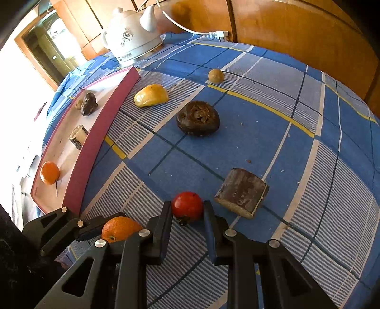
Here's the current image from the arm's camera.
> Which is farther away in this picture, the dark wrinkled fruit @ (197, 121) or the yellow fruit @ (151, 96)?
the yellow fruit
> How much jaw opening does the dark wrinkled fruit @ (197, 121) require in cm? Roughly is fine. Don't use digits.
five centimetres
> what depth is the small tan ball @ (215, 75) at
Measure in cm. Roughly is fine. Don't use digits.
eighteen centimetres
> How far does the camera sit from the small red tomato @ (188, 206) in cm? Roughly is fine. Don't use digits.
eleven centimetres
